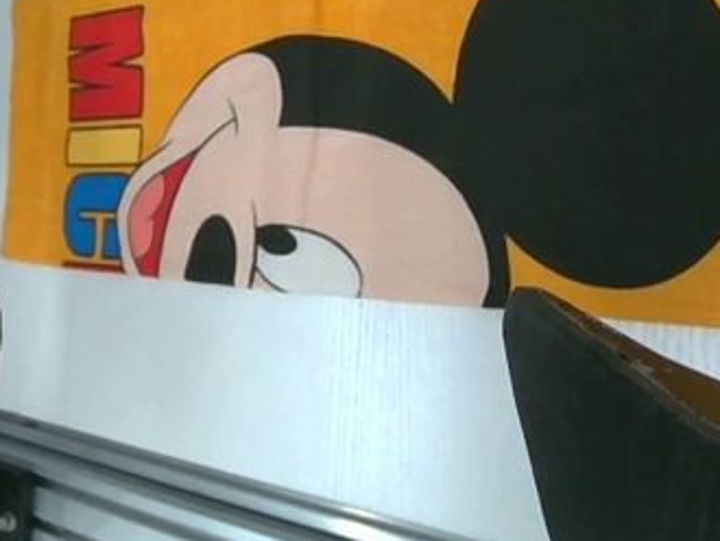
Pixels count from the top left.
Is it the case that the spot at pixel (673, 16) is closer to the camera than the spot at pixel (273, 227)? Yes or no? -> yes
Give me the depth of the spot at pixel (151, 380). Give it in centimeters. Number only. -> 55
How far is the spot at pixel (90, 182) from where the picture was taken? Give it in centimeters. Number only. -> 57
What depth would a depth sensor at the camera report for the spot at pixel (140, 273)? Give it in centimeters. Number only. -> 55
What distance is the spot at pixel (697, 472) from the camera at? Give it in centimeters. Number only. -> 9
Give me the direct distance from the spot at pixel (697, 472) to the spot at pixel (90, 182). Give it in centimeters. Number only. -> 54
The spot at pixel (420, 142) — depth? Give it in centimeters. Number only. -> 44
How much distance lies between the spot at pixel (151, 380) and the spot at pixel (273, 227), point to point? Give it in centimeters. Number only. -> 14
